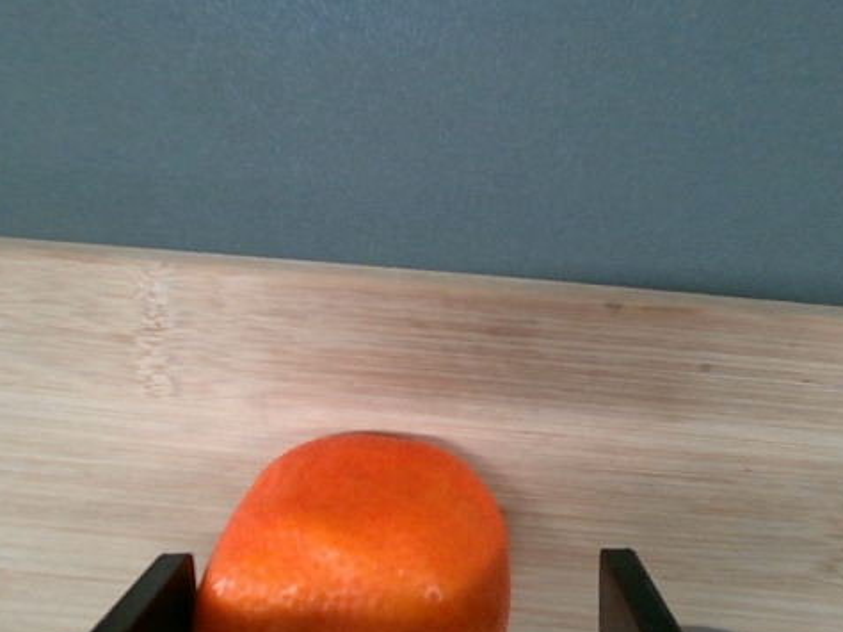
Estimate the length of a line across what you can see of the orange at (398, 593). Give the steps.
Physical size ≈ 6.5 cm
Endpoints: (198, 593), (509, 593)
Size in pixels = 509 − 198 = 311 px
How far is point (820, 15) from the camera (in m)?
0.155
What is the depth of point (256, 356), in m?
0.170
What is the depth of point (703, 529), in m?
0.175
